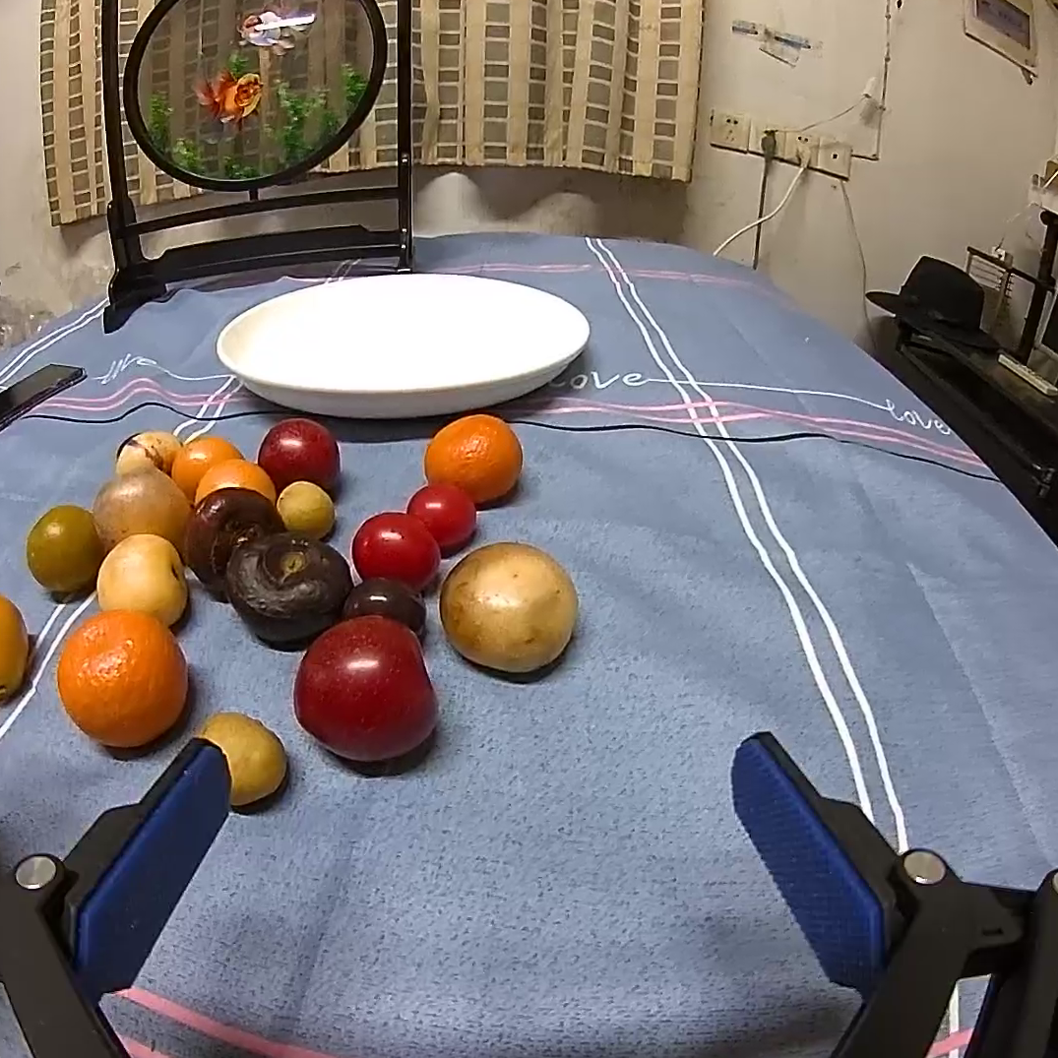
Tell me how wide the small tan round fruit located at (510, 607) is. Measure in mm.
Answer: 45 mm
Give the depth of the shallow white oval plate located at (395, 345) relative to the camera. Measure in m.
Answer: 0.426 m
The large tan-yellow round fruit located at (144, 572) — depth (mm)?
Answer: 198 mm
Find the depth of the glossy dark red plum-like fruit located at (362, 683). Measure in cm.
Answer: 15.5 cm
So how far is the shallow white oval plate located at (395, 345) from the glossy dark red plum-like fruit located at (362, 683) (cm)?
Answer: 33.6 cm
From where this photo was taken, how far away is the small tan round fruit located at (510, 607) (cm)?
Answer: 18.9 cm
